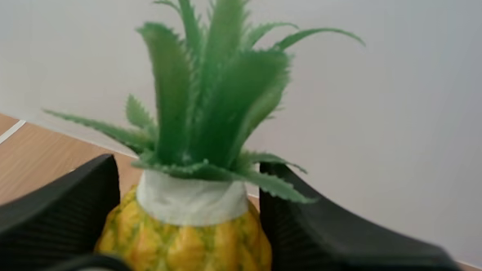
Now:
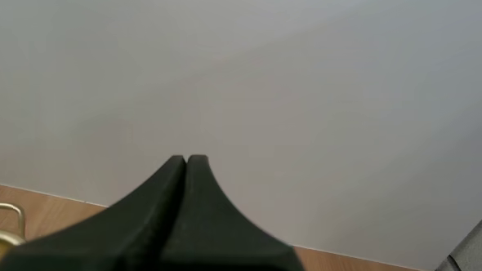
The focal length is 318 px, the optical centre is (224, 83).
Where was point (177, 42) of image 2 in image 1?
out of view
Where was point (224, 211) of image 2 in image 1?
on the gripper
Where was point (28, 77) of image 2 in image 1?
[114, 13]
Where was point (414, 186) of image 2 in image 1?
out of view
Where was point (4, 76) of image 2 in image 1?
[87, 13]
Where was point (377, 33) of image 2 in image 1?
out of view
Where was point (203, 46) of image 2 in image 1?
out of view
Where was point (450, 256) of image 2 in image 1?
out of view
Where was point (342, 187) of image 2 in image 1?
out of view
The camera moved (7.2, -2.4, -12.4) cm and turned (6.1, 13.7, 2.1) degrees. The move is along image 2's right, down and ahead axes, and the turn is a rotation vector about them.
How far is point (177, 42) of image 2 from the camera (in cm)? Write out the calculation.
Match in image 1: out of view, so can't triangulate
Depth by eye ≈ 36.9 cm
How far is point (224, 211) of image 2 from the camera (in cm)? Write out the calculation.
Match in image 1: it moves with the camera, so can't triangulate
Depth by eye ≈ 7.4 cm
